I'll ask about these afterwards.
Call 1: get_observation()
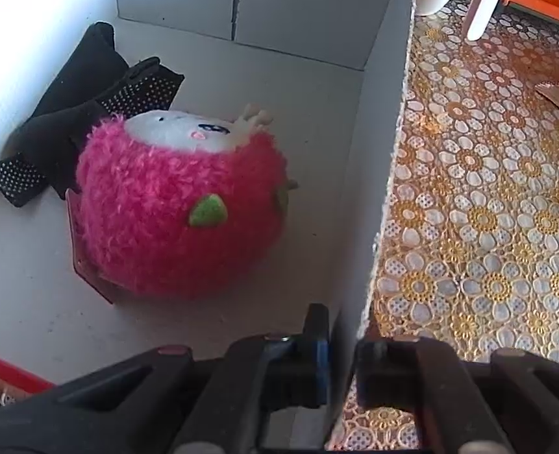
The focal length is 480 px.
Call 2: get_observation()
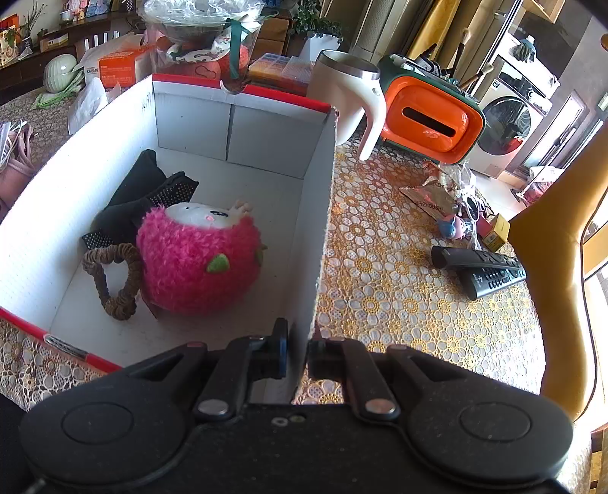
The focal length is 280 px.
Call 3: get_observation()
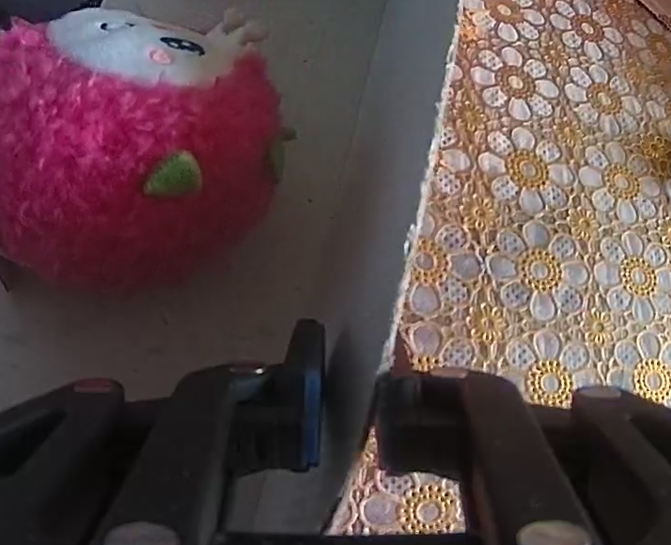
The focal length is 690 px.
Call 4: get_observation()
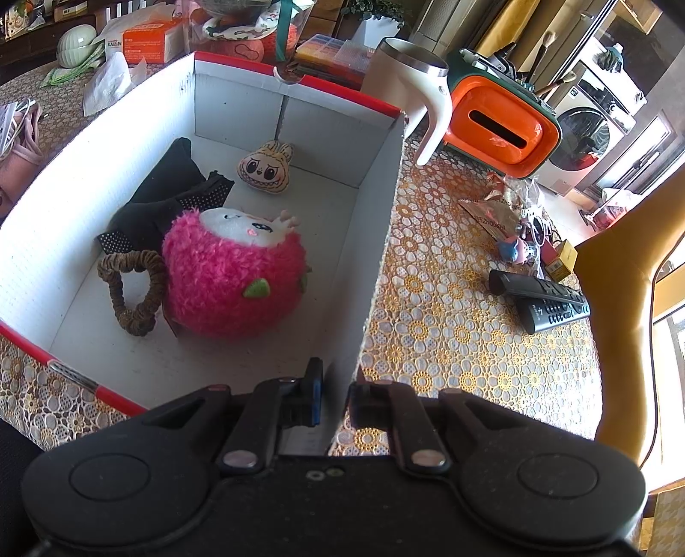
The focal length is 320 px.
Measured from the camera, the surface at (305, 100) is 25 cm away.
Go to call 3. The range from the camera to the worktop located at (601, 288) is 28 cm.
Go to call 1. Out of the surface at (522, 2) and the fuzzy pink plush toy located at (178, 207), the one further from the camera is the surface at (522, 2).
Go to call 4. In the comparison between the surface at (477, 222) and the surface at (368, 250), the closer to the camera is the surface at (368, 250).
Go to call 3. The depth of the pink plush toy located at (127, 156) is 16 cm.
